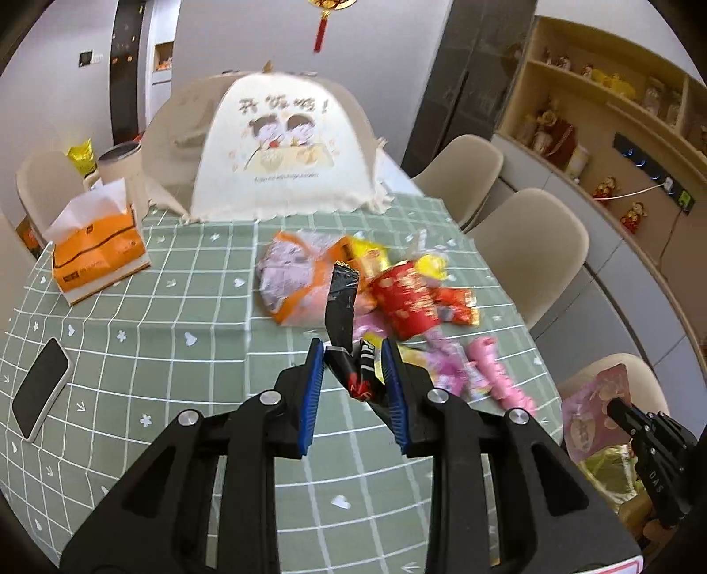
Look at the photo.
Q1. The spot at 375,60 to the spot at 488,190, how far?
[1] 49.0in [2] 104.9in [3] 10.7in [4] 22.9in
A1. 1

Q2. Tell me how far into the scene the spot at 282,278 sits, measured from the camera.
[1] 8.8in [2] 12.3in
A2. 2

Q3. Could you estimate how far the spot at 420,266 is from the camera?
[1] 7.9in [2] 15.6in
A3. 2

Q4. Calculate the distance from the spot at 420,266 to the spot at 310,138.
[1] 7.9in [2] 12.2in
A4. 2

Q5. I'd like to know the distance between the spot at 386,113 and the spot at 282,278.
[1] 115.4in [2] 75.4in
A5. 2

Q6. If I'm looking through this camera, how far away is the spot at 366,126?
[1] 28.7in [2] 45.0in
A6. 1

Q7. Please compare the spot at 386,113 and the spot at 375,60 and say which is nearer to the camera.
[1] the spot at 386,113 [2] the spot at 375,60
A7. 2

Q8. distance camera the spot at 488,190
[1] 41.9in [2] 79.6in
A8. 1

